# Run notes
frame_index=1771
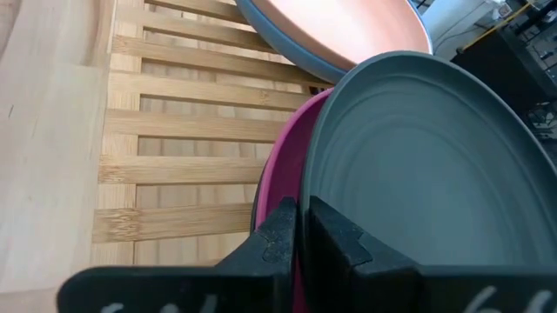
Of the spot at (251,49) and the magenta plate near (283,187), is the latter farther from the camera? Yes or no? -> No.
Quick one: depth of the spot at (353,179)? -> Around 13.7 centimeters.
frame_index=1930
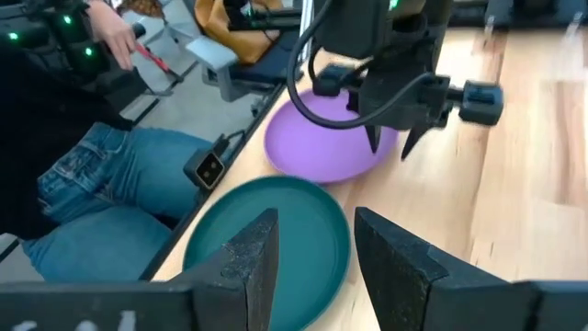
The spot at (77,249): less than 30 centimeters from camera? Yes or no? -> No.
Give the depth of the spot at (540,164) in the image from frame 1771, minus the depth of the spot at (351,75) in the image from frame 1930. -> -13.7 centimeters.
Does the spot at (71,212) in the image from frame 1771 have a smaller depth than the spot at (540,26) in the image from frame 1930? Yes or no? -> Yes.
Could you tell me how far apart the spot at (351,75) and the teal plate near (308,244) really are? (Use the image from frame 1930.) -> Around 19.3 centimeters.
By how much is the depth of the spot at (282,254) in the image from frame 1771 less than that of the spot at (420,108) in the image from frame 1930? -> 18.4 centimeters.
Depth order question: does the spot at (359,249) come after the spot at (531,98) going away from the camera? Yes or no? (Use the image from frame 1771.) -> No.
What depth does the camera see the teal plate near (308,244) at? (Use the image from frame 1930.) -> Around 34.5 centimeters.
